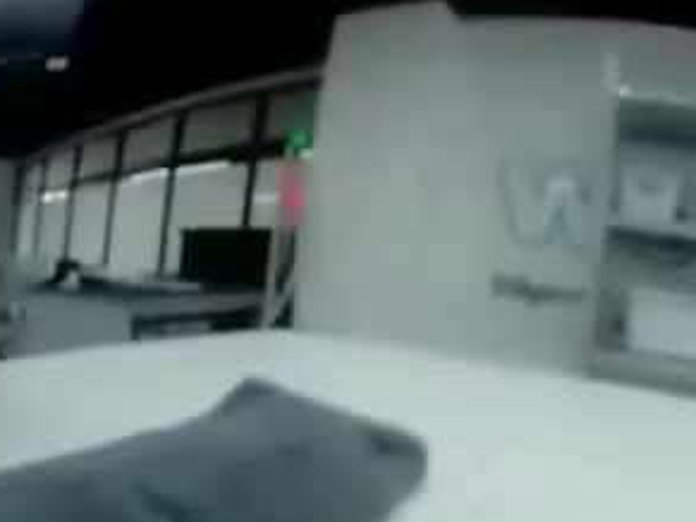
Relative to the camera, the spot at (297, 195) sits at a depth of 11 feet.
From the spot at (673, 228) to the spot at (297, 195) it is 7 feet.
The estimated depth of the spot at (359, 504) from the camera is 1 foot.
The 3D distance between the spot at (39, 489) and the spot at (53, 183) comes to 22 feet.
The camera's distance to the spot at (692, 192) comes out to 6 feet.
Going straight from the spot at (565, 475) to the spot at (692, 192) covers 6 feet.
